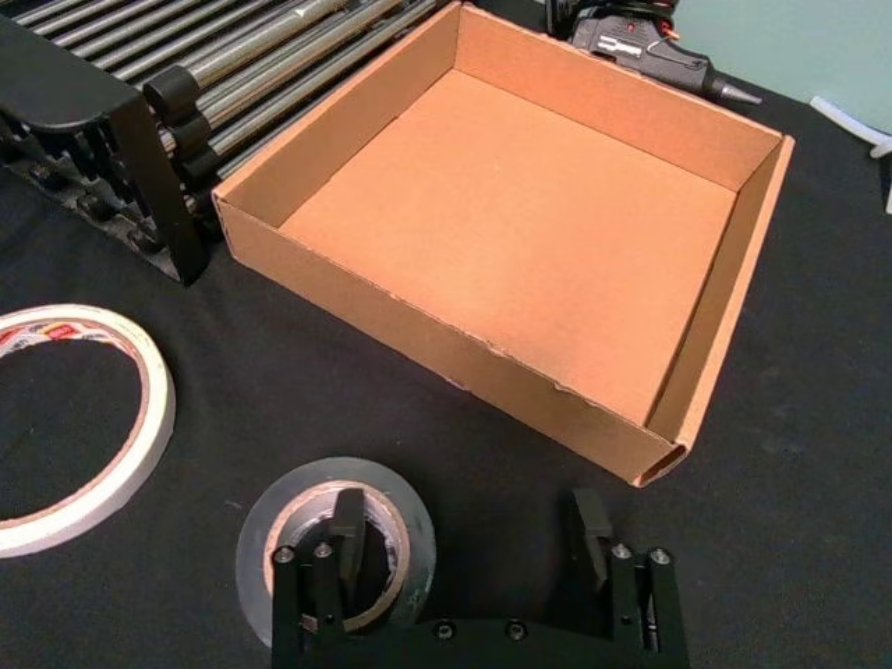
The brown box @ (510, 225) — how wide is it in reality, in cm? It measures about 20.1 centimetres.
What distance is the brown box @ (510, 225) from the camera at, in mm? The depth is 275 millimetres.
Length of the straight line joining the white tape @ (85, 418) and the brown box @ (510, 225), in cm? About 20.0 centimetres, straight-line.
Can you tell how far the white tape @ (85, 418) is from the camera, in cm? 20.0 centimetres, roughly.
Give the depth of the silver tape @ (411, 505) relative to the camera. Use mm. It's 182 millimetres away.
